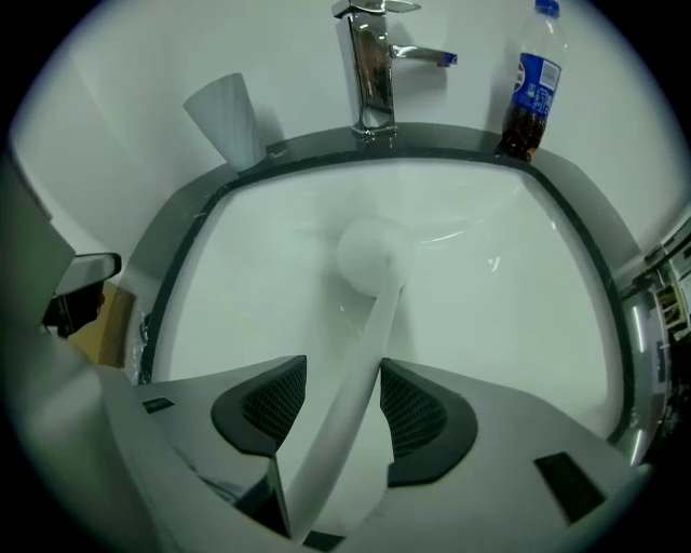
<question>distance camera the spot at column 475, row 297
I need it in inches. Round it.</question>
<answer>8 inches</answer>
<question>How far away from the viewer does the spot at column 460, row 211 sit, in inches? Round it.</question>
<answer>8 inches</answer>
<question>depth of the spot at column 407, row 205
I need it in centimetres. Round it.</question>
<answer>20 centimetres</answer>
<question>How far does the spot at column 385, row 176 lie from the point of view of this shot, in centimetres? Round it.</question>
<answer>18 centimetres</answer>
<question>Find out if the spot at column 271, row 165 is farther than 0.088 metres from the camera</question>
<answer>Yes</answer>
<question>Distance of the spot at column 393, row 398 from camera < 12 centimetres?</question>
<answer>Yes</answer>
